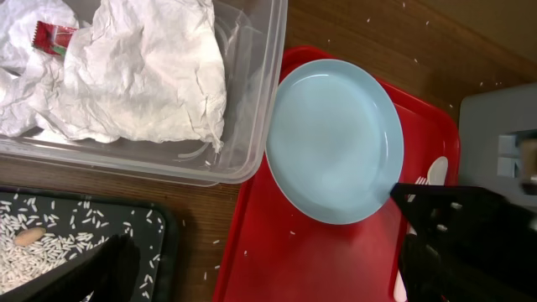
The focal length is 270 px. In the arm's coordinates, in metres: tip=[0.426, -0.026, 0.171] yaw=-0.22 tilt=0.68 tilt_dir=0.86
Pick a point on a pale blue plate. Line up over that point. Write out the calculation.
Pale blue plate: at (334, 142)
Where the gripper would land: (201, 208)
Gap right in the picture: about 0.150 m
Gap up in the picture: about 0.073 m
Picture right, in the arm's axes = (cos(yaw), sin(yaw)) = (cos(-0.22), sin(-0.22)) = (0.976, -0.218)
Picture up, in the arm's axes = (-sin(yaw), cos(yaw)) = (0.218, 0.976)
Move = gap right * picture right + gap up * picture up = 0.150 * (0.976, -0.218) + 0.073 * (0.218, 0.976) = (0.162, 0.039) m
New position = tip + move = (0.426, -0.026) + (0.162, 0.039) = (0.588, 0.013) m
Distance to move = sqrt(0.162^2 + 0.039^2) = 0.167 m
Lined up before moving (within 0.02 m)? 0.167 >= 0.02, so no
